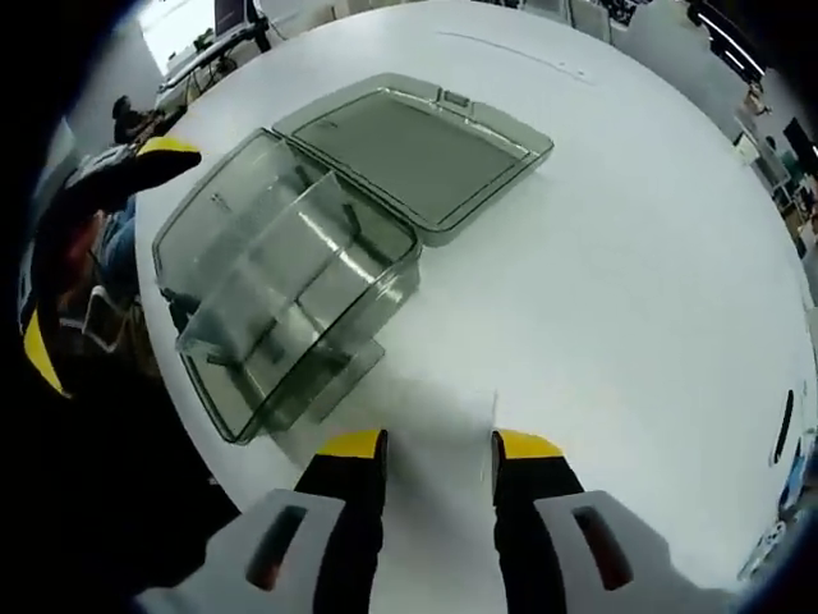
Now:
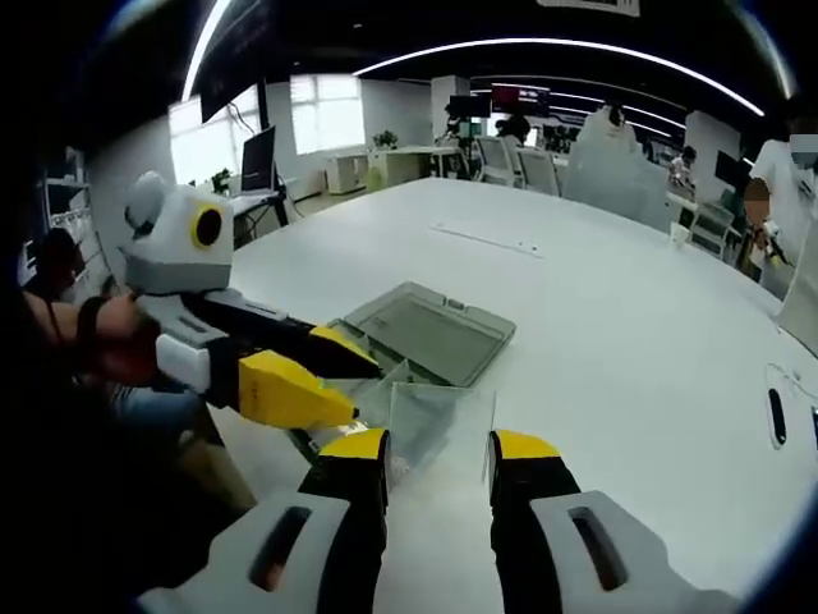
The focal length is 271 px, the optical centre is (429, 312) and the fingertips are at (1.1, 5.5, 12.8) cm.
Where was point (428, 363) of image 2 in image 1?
[390, 187]
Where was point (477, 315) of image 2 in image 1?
[490, 117]
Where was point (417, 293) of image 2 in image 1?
[398, 85]
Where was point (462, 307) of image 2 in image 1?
[465, 103]
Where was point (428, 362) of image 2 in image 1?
[390, 185]
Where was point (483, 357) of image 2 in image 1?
[487, 184]
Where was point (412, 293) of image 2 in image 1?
[390, 86]
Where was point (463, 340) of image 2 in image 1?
[461, 152]
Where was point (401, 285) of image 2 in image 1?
[376, 77]
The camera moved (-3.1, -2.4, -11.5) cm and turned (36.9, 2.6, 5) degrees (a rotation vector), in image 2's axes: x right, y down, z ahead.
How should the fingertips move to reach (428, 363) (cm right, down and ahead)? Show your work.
In image 1: (390, 187)
Lens distortion: small
With the camera's turn undone = (390, 187) rotated by (-36.9, -2.6, -5) degrees = (377, 374)
Shift in x = 377 - 428 = -51 px
Pixels from centre = 377 - 429 = -52 px
Depth = (focal length * move right - pixels from centre * move ahead) / shift = (271 * (-3.1) - (-52) * (-11.5)) / (-51) = (-840.1 - 598) / (-51) = -1438.1 / (-51) = 28.2 cm
Right of the camera ~ -0.1 cm
Down from the camera ~ 5.5 cm
From the fingertips = (right, down, depth) - fingertips = (-0.1, 5.5, 28.2) - (1.1, 5.5, 12.8) = (-1.2, 0.0, 15.4) cm
Between the fingers? no
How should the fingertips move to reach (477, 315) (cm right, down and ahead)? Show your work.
In image 1: (490, 117)
Lens distortion: too large to triangulate
Estimated depth ~ 32.0 cm
Right of the camera = (x - centre x) * depth / focal length = (477 - 429) * 32.0 / 271 = 5.7 cm
Down from the camera = (y - centre y) * depth / focal length = (315 - 312) * 32.0 / 271 = 0.4 cm
From the fingertips = (right, down, depth) - fingertips = (5.7, 0.4, 32.0) - (1.1, 5.5, 12.8) = (4.6, -5.1, 19.2) cm
Between the fingers? no
